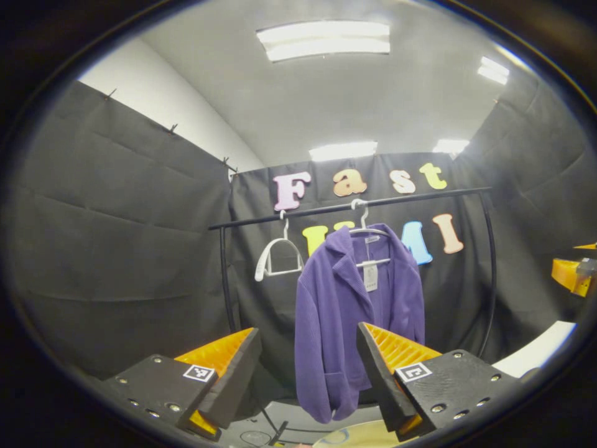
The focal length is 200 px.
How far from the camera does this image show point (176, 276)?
869 millimetres

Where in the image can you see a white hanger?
(365, 214)

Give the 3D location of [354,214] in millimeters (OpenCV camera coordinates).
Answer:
(363, -67, 1248)

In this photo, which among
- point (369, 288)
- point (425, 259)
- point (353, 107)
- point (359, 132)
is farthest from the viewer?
point (359, 132)

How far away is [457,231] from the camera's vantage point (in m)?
0.94

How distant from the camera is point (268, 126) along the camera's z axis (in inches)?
98.78

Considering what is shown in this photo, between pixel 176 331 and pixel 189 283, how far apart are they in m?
0.32

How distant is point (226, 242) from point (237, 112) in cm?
199.6

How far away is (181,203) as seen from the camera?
103.7cm

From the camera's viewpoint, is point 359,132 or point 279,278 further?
point 359,132

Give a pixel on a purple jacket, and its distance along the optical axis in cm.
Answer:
(341, 317), 38.7 cm

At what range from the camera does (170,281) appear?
2.687ft

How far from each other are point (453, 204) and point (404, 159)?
517 millimetres

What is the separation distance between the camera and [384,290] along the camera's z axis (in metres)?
0.50

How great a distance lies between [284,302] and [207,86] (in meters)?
2.51

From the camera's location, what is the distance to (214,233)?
4.065ft

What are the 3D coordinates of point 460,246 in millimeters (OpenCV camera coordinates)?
(971, 147, 897)

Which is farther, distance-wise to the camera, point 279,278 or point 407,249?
point 279,278

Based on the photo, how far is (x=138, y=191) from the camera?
2.482 ft
